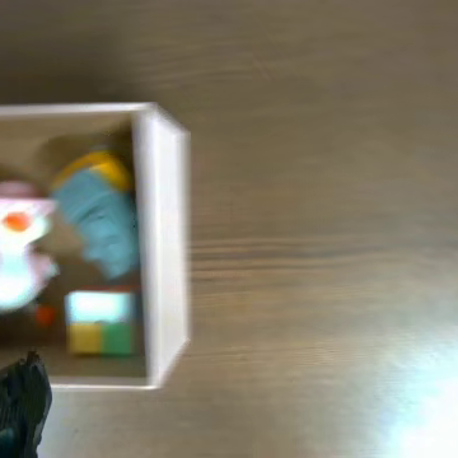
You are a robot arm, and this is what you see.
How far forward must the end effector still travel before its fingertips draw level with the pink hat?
241 millimetres
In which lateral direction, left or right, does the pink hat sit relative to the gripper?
left
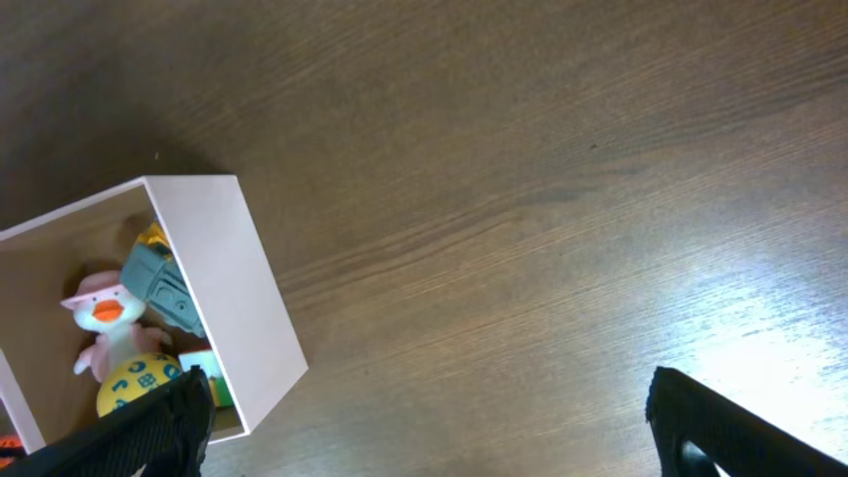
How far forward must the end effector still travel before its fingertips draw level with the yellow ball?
189 millimetres
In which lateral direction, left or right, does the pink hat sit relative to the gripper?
left
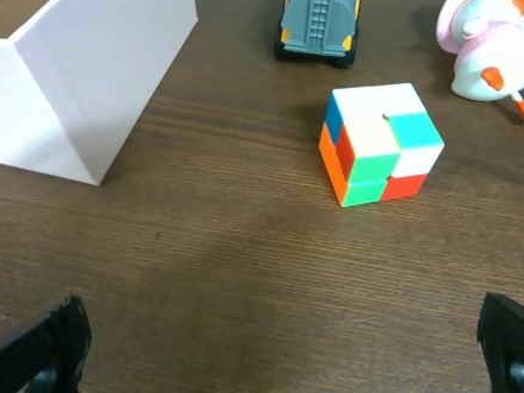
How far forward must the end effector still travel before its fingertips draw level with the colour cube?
118 millimetres
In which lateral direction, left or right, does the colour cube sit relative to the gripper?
right
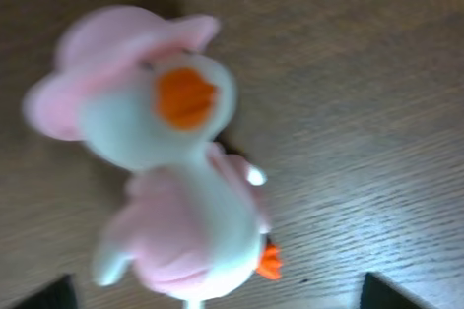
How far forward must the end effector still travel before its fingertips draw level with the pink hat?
25 millimetres
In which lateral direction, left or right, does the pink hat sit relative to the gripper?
left
